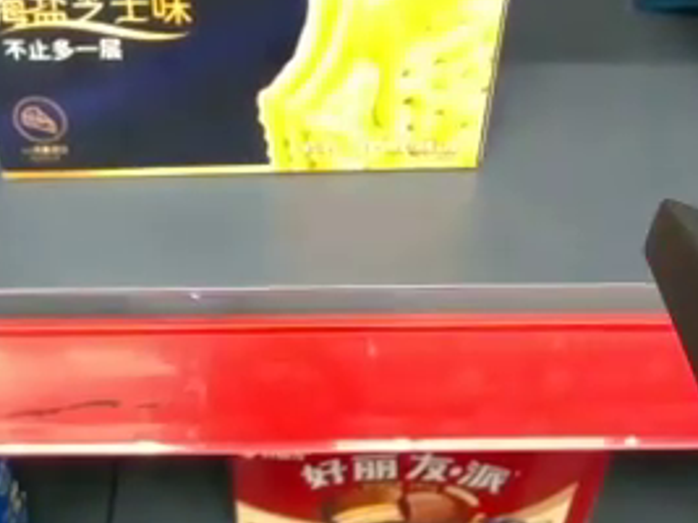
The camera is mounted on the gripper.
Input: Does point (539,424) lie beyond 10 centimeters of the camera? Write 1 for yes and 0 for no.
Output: 1
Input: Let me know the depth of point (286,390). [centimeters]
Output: 24.8
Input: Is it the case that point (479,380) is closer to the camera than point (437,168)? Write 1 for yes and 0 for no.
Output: 1
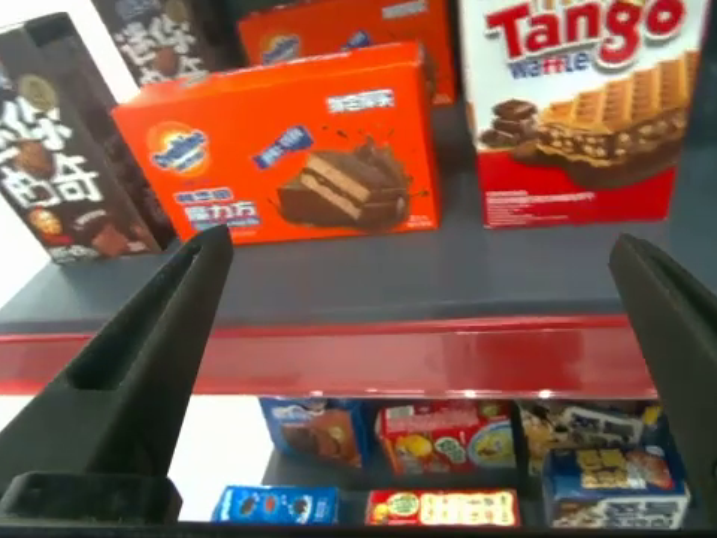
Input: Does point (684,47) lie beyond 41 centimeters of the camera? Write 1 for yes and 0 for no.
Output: 0
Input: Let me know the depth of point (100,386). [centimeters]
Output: 8.3
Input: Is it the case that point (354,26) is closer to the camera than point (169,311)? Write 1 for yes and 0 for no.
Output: 0
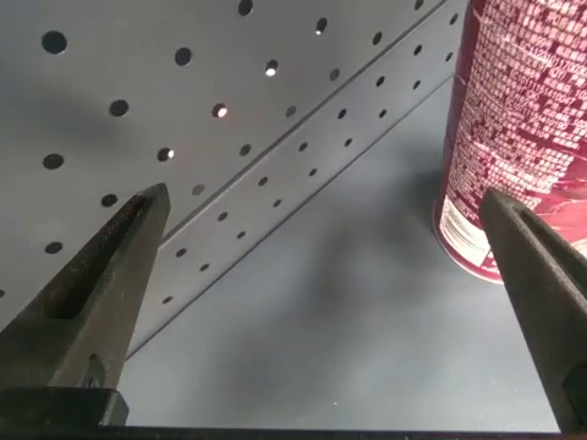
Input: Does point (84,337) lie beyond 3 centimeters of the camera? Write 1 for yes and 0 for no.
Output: 1
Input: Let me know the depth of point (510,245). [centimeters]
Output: 10.8
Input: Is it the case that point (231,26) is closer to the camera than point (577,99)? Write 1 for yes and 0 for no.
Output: 0
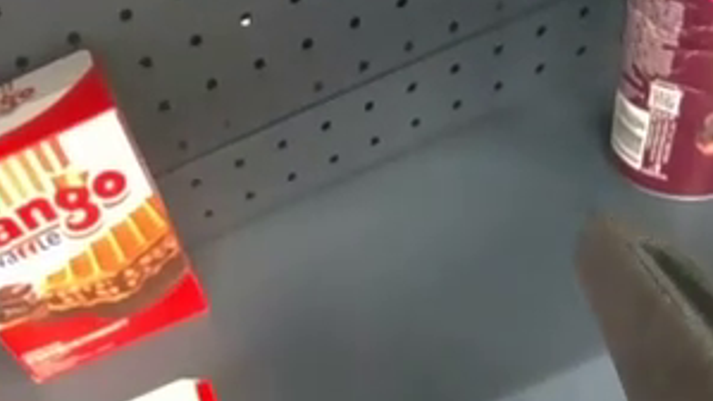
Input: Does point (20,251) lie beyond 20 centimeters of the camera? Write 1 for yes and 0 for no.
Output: 1
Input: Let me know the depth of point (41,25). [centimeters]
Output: 32.5
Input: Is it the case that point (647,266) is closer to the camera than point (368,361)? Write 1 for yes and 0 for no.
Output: 1
